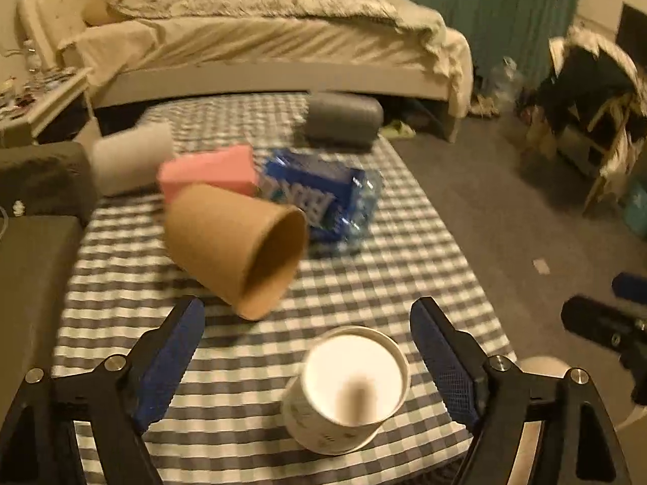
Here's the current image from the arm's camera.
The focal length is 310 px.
Q1. If the camera focused exactly on the brown paper cup at (243, 246), would the grey cylinder at (344, 118) be blurred because it lies behind the focus or in front of the focus?
A1. behind the focus

Q2. Suppose the camera were aimed squarely at the grey cylinder at (344, 118). Which way, left or right, should it pan to center the brown paper cup at (243, 246)?
A2. left

Q3. Pushing the grey cylinder at (344, 118) in a straight line until it touches the brown paper cup at (243, 246): which way does the grey cylinder at (344, 118) travel in the camera's view, left or right?
A3. left

Q4. Taking the top-left corner as the origin, which would have the minimum y pixel coordinate, the brown paper cup at (243, 246) or the white cup at (353, 381)?
A4. the brown paper cup

